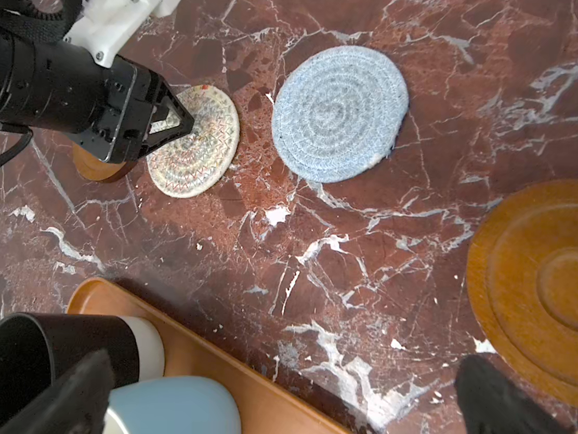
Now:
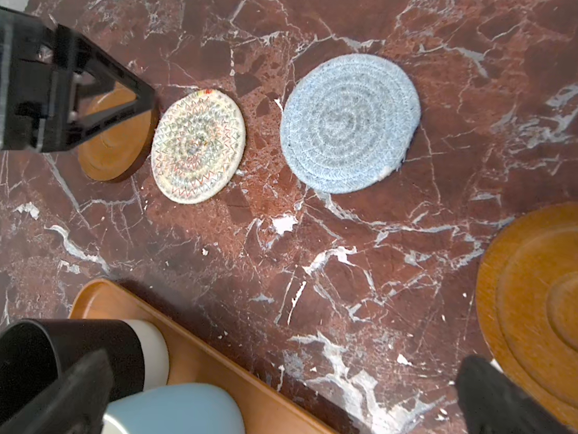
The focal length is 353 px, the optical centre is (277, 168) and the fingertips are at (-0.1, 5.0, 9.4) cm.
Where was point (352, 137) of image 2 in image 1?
[342, 127]
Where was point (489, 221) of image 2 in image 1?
[478, 203]
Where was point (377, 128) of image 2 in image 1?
[366, 117]
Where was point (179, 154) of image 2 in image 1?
[173, 149]
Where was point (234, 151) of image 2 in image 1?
[228, 146]
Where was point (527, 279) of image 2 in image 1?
[516, 258]
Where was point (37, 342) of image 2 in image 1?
[31, 336]
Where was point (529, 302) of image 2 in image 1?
[519, 280]
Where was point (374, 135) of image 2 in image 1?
[364, 123]
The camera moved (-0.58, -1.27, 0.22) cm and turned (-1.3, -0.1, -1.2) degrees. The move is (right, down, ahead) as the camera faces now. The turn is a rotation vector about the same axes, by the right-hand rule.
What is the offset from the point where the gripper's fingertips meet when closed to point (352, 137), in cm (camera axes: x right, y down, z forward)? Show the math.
Match in image 1: (342, 127)
Lens distortion: small
With the camera's turn undone = (342, 127) rotated by (1.3, 0.1, 1.2) degrees = (344, 120)
Disparity in y = 120 - 137 = -17 px
Pixels from centre = 120 - 168 = -48 px
Depth = (focal length * move down - pixels from centre * move ahead) / disparity = (353 * (-1.27) - (-48) * 0.22) / (-17) = (-448.31 - (-10.56)) / (-17) = -437.75 / (-17) = 25.8 cm
Right of the camera: about 5.4 cm
Down from the camera: about -2.1 cm
From the fingertips = (right, down, depth) - fingertips = (5.4, -2.1, 25.8) - (-0.1, 5.0, 9.4) = (5.5, -7.1, 16.4) cm
Would the fingertips close on that exact spot? no
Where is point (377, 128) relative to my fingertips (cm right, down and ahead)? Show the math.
Match in image 1: (366, 117)
Lens distortion: small
With the camera's turn undone = (366, 117) rotated by (1.3, 0.1, 1.2) degrees = (368, 111)
Disparity in y = 111 - 128 = -17 px
Pixels from centre = 111 - 168 = -57 px
Depth = (focal length * move down - pixels from centre * move ahead) / disparity = (353 * (-1.27) - (-57) * 0.22) / (-17) = (-448.31 - (-12.54)) / (-17) = -435.77 / (-17) = 25.6 cm
Right of the camera: about 7.2 cm
Down from the camera: about -2.7 cm
From the fingertips = (right, down, depth) - fingertips = (7.2, -2.7, 25.6) - (-0.1, 5.0, 9.4) = (7.3, -7.7, 16.2) cm
Would the fingertips close on that exact spot? no
